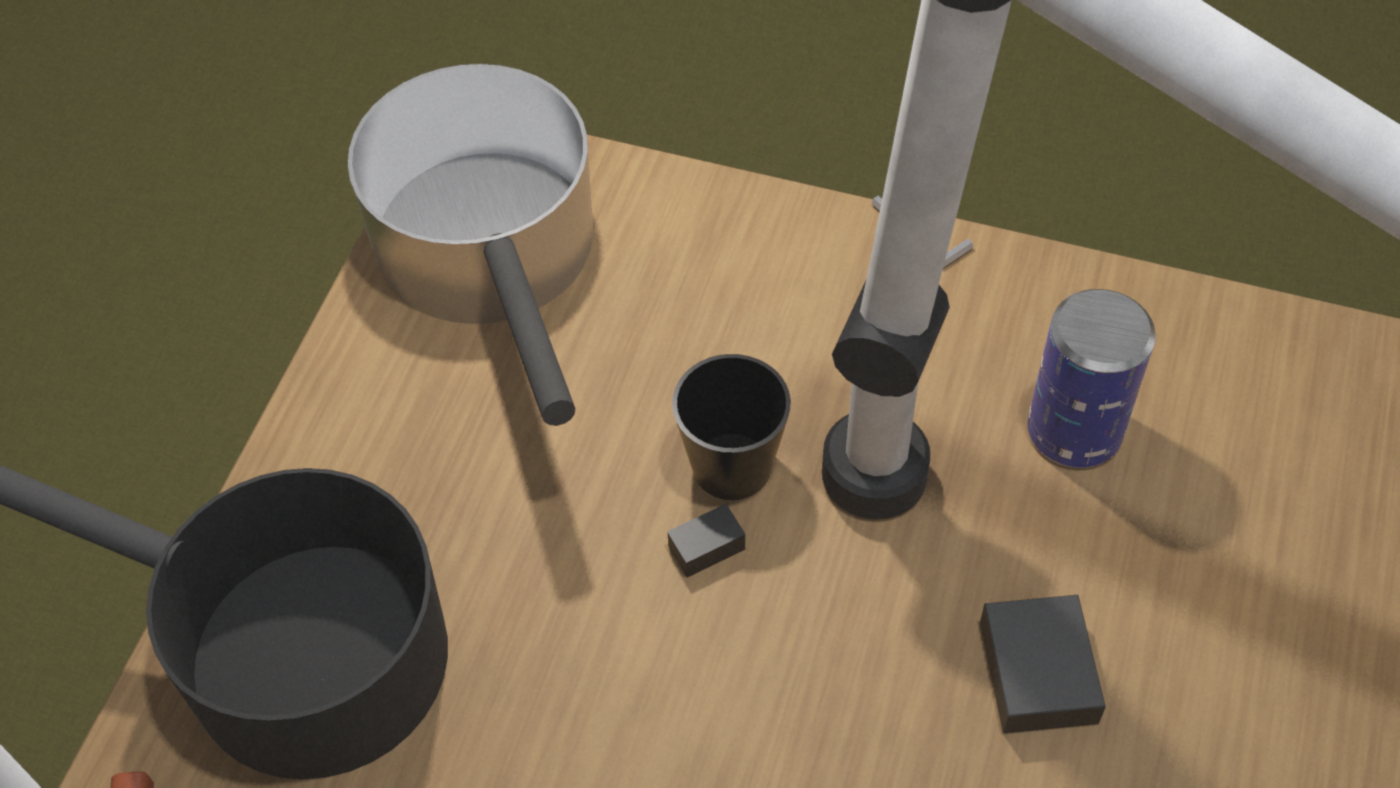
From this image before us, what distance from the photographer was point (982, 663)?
113.0 cm

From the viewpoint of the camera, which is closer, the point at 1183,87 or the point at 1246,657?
the point at 1183,87

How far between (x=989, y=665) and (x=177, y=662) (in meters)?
0.507

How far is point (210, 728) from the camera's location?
1.070 meters

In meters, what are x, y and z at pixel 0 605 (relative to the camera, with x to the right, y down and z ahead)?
(-0.741, 0.224, 1.878)

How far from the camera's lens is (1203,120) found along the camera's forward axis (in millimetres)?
2233

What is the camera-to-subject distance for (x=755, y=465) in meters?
1.158

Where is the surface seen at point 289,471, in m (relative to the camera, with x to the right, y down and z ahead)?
(-0.257, 0.049, 1.109)

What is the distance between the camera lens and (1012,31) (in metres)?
2.328

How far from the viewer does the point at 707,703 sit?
1118mm

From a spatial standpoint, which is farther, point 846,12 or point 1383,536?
point 846,12

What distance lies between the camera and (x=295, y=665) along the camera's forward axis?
1.134 meters

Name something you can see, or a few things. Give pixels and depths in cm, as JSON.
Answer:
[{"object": "cup", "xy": [731, 419], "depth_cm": 121.6}, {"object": "box", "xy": [1041, 664], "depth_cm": 109.9}]

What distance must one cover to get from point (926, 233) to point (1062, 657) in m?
0.306

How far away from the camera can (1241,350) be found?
1.263 metres

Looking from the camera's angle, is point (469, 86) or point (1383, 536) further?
point (469, 86)

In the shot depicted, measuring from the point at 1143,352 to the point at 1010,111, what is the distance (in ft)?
3.888

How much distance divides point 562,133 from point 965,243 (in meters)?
0.310
